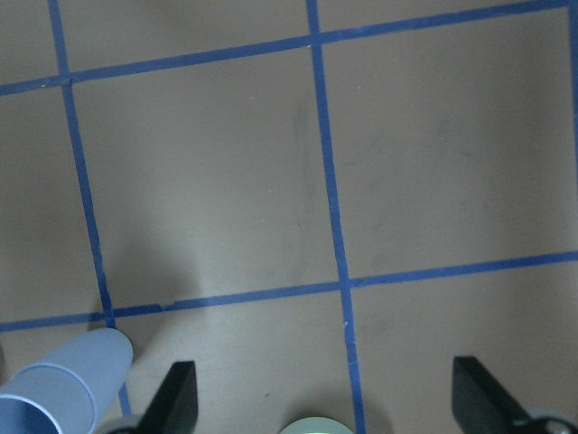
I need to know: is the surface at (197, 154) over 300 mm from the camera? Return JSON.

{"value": true}

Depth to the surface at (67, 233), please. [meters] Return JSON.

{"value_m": 0.424}

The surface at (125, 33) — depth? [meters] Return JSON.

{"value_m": 0.394}

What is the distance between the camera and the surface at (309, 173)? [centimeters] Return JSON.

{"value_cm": 40.6}

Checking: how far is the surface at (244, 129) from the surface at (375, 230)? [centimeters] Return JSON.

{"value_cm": 16.0}

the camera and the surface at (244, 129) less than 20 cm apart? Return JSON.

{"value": false}

